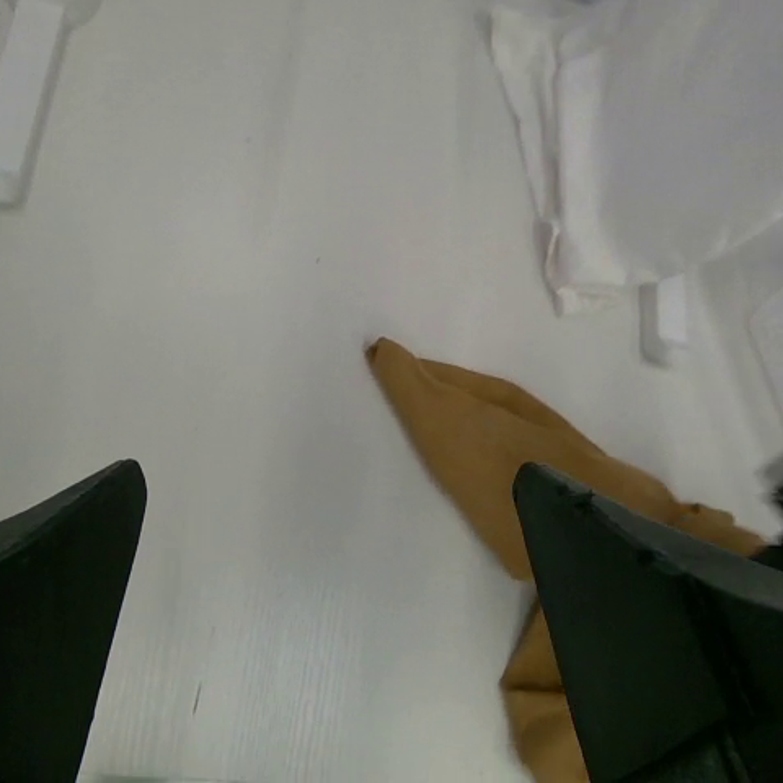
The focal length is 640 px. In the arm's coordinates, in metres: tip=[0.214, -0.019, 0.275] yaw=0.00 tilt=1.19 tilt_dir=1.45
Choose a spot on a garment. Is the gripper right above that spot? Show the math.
Garment: pixel (473, 424)
Spot straight below the gripper: (214, 553)
Error right in the picture ≈ 0.170 m
Error up in the picture ≈ 0.091 m
Picture right, in the arm's axes = (cos(yaw), sin(yaw)) = (cos(0.00), sin(0.00)) = (1.000, 0.000)
Picture up, in the arm's axes = (-sin(yaw), cos(yaw)) = (0.000, 1.000)
Move = error right · picture right + error up · picture up = 0.170 · (1.000, 0.000) + 0.091 · (0.000, 1.000) = (0.170, 0.091) m
New position = tip + move = (0.214, -0.019) + (0.170, 0.091) = (0.384, 0.072) m
Length of the move = √(0.170² + 0.091²) = 0.193 m
Lined up (within 0.02 m)? 0.193 ≥ 0.02, so no
